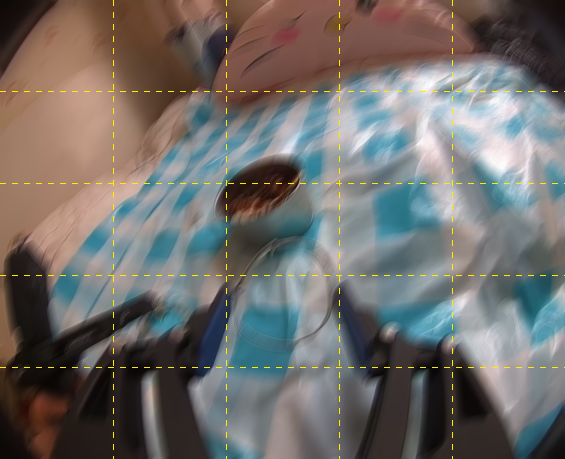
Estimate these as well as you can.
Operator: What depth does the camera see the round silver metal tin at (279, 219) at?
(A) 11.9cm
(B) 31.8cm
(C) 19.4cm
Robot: C
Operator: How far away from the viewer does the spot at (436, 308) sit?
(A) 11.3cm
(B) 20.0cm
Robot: A
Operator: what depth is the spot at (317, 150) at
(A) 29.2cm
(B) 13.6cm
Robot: A
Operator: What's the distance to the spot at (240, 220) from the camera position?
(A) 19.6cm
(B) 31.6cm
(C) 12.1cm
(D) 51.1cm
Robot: A
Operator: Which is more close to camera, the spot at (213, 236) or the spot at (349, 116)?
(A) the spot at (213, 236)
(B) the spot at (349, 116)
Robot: A
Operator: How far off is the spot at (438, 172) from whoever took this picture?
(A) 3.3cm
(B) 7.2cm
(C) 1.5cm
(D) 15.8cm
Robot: D
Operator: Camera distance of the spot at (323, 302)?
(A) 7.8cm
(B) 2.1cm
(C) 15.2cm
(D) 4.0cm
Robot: C
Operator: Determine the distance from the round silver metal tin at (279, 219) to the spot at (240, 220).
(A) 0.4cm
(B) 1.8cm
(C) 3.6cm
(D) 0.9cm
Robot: C
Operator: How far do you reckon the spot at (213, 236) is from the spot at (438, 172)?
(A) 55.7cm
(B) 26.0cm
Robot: B
